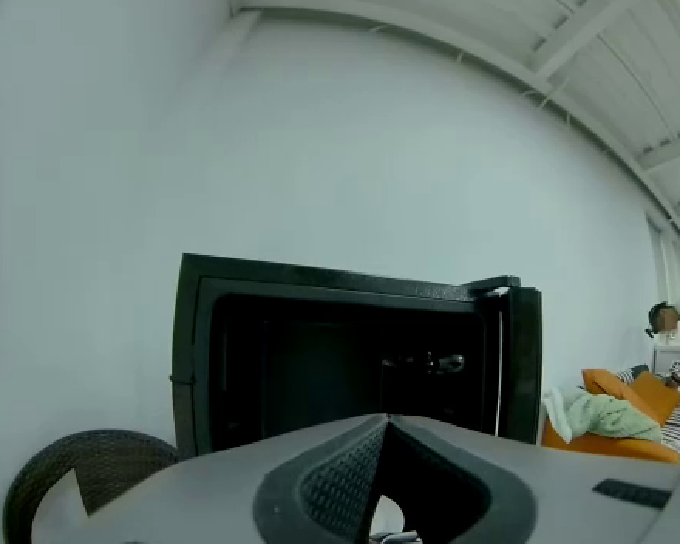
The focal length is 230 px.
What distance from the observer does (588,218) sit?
1024 mm

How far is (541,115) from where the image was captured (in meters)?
1.174

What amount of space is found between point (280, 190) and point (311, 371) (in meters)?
0.618

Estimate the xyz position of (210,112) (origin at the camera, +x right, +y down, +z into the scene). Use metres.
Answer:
(-0.560, -0.676, 0.870)

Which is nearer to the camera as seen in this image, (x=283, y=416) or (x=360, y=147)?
(x=283, y=416)

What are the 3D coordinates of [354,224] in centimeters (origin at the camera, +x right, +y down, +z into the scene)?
(4.9, -16.6, 82.0)

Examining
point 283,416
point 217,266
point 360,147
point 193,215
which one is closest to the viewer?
point 217,266

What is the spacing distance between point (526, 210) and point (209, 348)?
4.392 ft

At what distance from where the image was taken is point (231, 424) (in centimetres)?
23.5

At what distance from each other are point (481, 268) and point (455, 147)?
58.9cm

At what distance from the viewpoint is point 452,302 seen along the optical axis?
259 millimetres

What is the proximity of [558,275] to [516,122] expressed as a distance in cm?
99.1

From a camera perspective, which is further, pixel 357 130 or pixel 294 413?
pixel 357 130

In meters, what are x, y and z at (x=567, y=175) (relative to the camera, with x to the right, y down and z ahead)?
(1.463, -0.712, 1.072)

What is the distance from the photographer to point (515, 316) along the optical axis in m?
0.231

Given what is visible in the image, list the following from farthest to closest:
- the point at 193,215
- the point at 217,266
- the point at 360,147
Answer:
the point at 360,147, the point at 193,215, the point at 217,266

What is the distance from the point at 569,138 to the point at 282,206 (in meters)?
2.141

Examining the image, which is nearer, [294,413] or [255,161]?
[294,413]

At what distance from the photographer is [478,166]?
37.57 inches

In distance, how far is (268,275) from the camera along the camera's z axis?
218mm

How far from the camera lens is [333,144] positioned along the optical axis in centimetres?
88.3

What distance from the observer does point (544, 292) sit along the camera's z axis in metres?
0.864

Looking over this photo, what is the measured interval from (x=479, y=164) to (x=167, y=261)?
1343 mm
